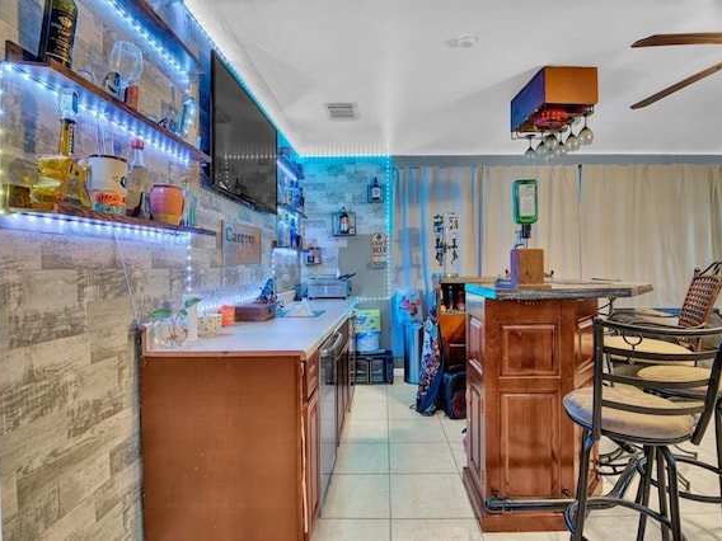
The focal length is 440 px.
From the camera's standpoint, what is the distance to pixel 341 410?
297 centimetres

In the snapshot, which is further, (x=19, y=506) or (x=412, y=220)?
(x=412, y=220)

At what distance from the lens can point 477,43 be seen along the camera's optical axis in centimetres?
255

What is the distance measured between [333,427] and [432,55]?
2.29 metres

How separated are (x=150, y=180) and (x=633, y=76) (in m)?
3.08

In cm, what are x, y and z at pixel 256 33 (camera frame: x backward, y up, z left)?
(-249, 131, 58)

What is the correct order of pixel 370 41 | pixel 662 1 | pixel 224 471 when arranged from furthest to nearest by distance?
pixel 370 41 > pixel 662 1 > pixel 224 471

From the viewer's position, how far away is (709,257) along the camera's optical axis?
498 cm

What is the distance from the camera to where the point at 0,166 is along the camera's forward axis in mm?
1097

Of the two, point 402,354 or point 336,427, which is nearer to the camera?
point 336,427

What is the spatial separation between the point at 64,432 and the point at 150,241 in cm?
76

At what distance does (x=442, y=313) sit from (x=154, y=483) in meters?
2.59

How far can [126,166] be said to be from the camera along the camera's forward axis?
4.76 ft

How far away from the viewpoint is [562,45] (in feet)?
8.32

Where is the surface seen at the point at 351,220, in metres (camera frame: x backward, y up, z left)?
(-5.10, 0.57, 0.10)

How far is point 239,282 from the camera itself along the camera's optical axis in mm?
2965

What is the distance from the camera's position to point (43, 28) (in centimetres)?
118

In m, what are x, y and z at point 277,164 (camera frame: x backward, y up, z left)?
(-3.77, 0.89, 0.69)

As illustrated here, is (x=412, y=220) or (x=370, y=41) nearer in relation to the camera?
(x=370, y=41)

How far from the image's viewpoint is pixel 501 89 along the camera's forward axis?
10.6 feet

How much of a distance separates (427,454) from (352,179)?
3.25 m

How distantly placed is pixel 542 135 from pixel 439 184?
58.6 inches

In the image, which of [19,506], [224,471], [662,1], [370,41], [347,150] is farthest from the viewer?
[347,150]
